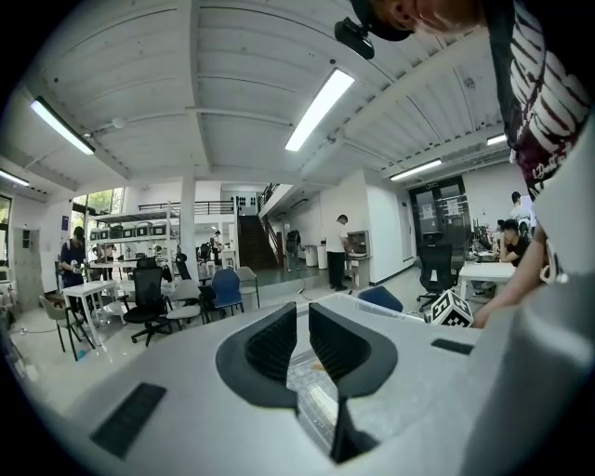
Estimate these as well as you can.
### I need the actual distance from the surface at (285,163) to the surface at (409,306), not the on-screen one.
roughly 11.7 ft

### Distance from camera: which is greater, the surface at (366,147) or the surface at (323,216)?
the surface at (323,216)

### am i right that the surface at (409,306) is further from camera than the surface at (348,179)
(yes/no)
no

### What depth does the camera see the surface at (285,163) at?
roughly 9.1 ft

### Compute the depth of the surface at (220,147) in camera coordinates.
roughly 6.4 ft

### From the camera, how far is the surface at (273,164)?
roughly 9.0 ft

### Find the real distance, not the image one, between the surface at (366,147) and the surface at (220,147).
roughly 8.7 ft

### I want to know how far the surface at (323,216) is from the surface at (348,179).
roughly 4.4 ft

